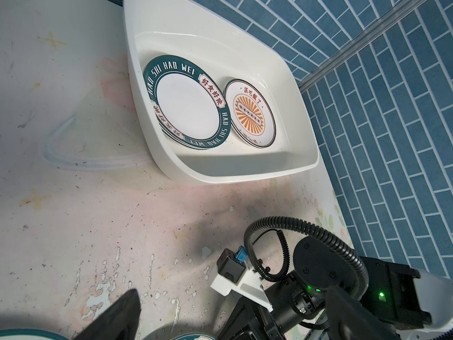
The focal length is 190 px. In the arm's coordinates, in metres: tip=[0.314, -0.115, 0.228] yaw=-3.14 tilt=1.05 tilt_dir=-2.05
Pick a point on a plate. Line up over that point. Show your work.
Plate: pixel (187, 98)
Going straight down, the gripper lands at: (130, 279)
Error right in the image ≈ 0.036 m
Error up in the image ≈ 0.296 m
Image right, in the arm's axes = (cos(yaw), sin(yaw)) = (cos(-3.14), sin(-3.14)) = (-1.000, -0.002)
Image up, in the arm's axes = (-sin(yaw), cos(yaw)) = (0.002, -1.000)
Move = error right · image right + error up · image up = 0.036 · (-1.000, -0.002) + 0.296 · (0.002, -1.000) = (-0.035, -0.296) m
Target = tip + move = (0.314, -0.115) + (-0.035, -0.296) = (0.279, -0.411) m
Length of the move = √((-0.035)² + (-0.296)²) = 0.298 m
Already lined up (within 0.02 m)? 0.298 ≥ 0.02, so no
